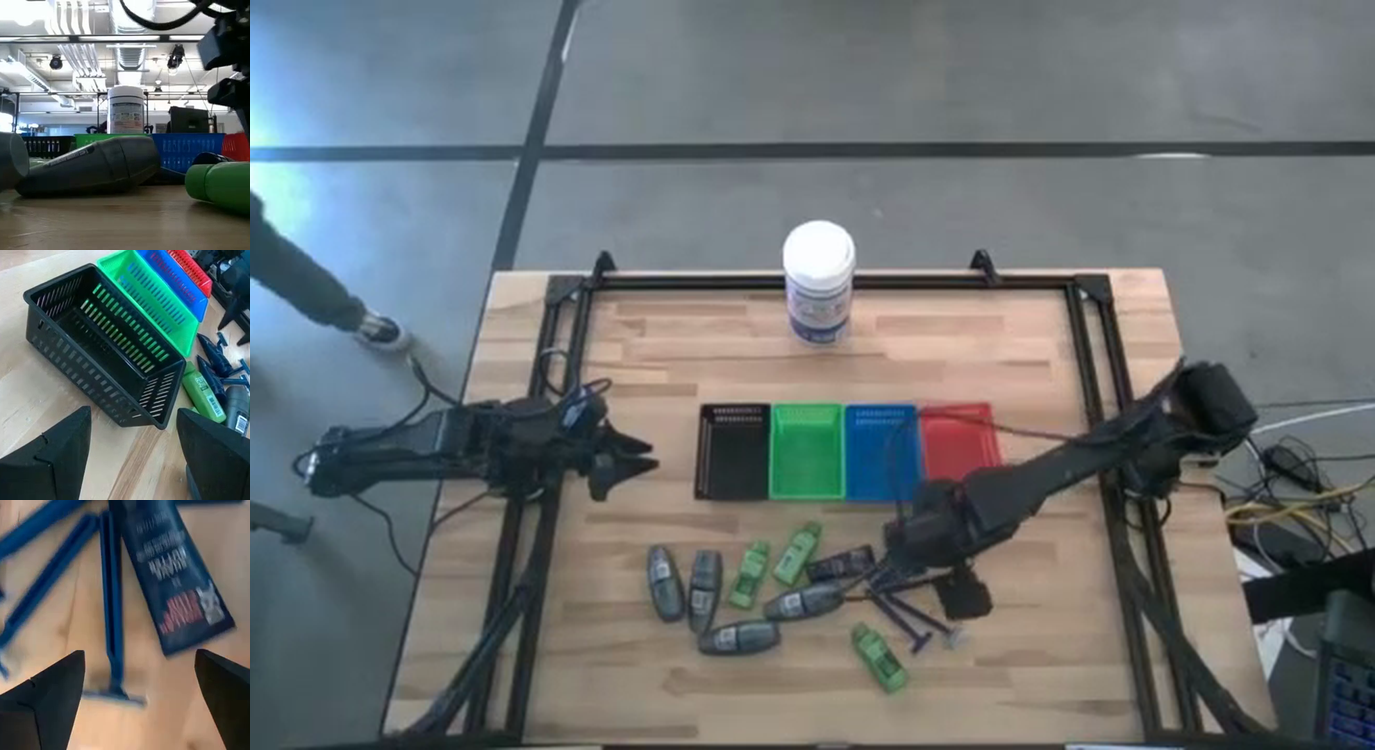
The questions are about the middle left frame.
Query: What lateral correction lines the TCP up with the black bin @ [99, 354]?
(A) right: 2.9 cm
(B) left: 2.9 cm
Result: B
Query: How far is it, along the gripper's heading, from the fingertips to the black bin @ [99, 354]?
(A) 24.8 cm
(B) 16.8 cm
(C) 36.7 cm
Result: B
